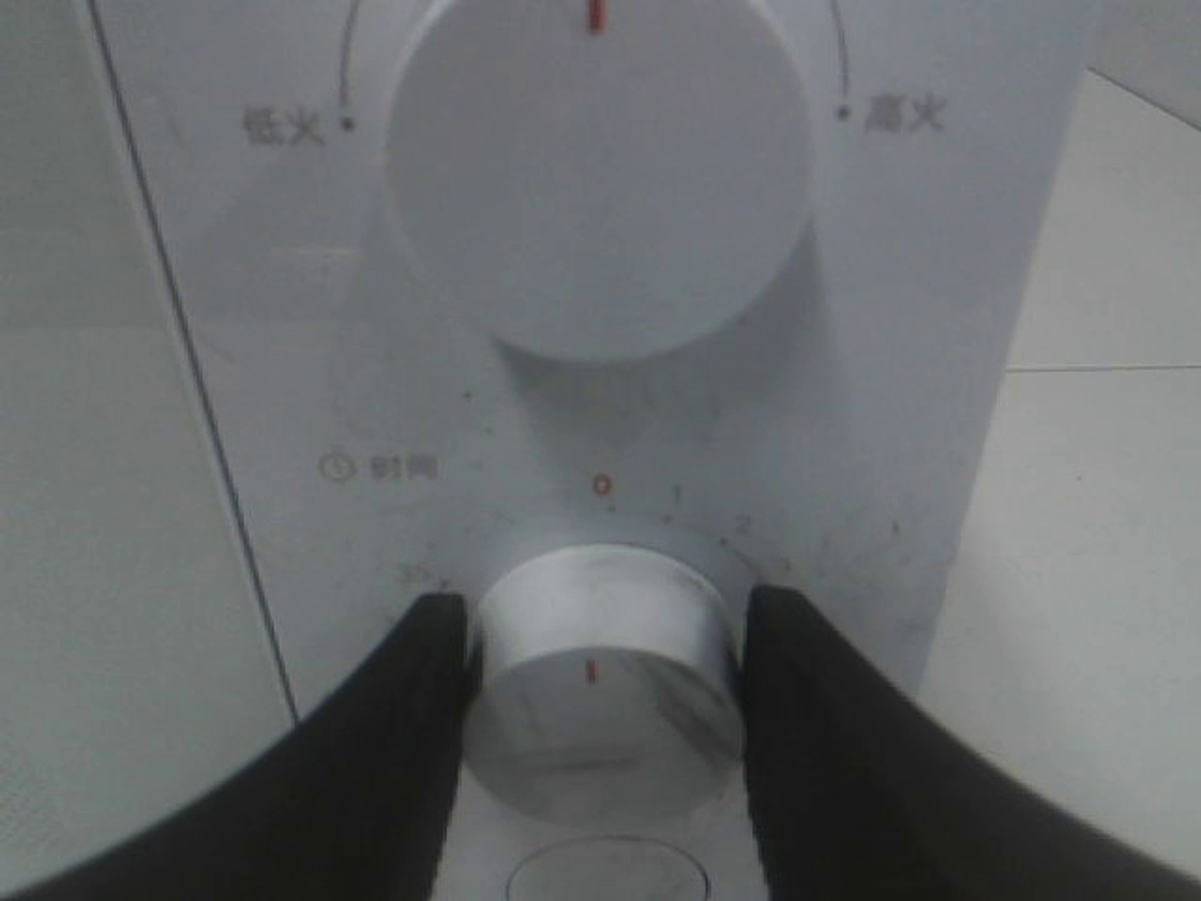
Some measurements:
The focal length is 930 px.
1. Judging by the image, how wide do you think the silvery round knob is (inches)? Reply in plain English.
Around 1.2 in, I'd say.
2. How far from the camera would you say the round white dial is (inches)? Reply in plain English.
About 3.1 in.
